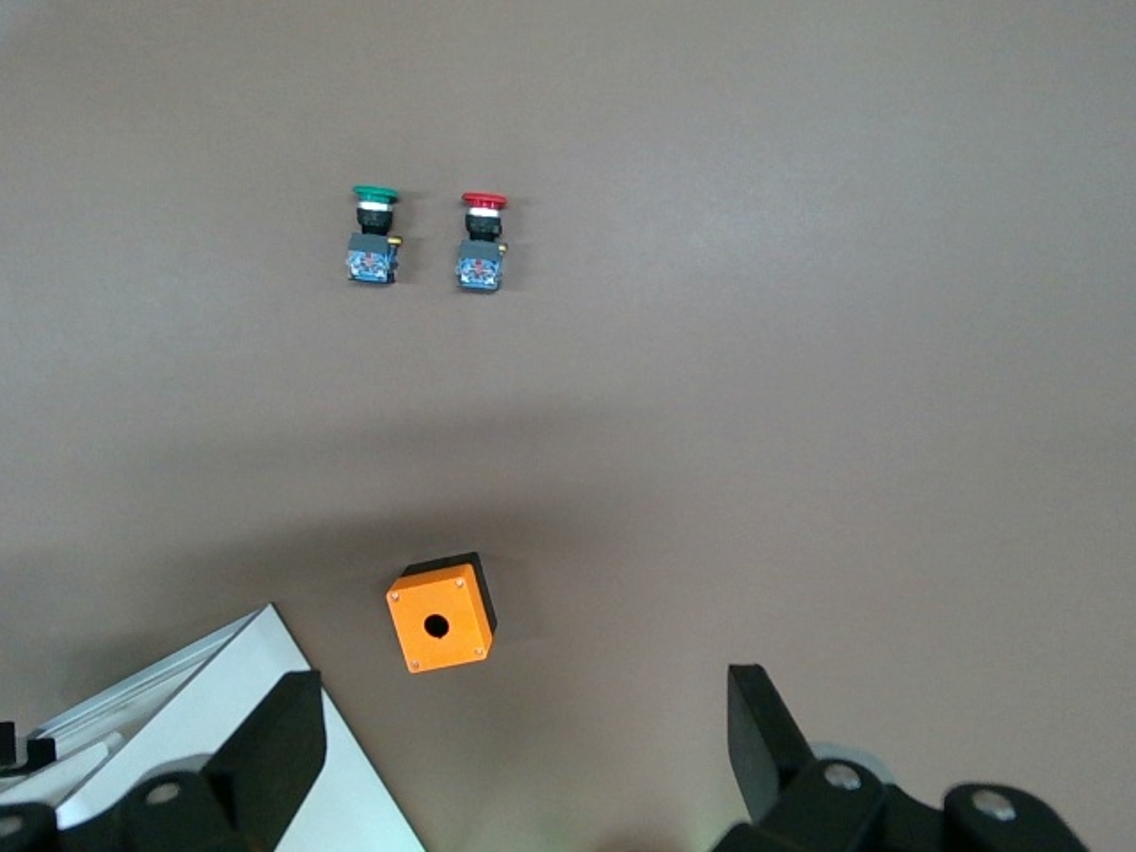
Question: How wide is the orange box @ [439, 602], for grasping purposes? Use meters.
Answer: 0.086 meters

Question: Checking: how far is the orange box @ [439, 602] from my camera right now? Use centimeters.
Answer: 59.0 centimeters

